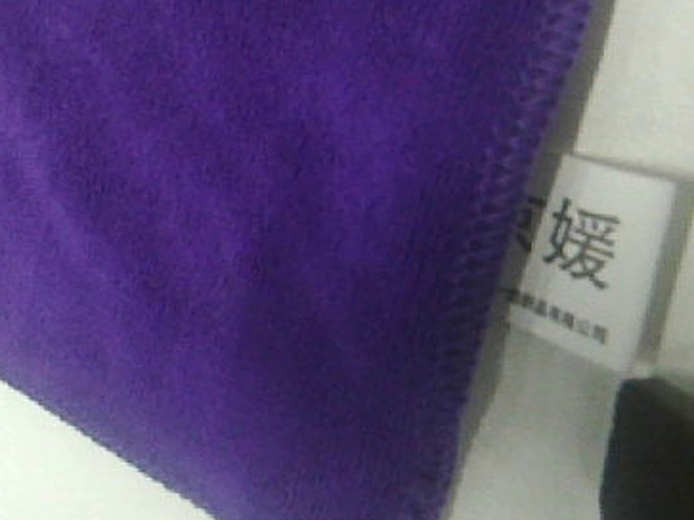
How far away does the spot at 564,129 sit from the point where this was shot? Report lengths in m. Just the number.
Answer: 0.110
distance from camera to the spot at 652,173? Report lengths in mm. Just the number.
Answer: 107
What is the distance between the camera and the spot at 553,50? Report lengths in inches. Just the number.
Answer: 4.3
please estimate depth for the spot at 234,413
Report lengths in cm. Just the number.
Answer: 14.6
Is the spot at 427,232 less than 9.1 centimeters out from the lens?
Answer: Nope.
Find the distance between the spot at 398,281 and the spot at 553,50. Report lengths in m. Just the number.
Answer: 0.035
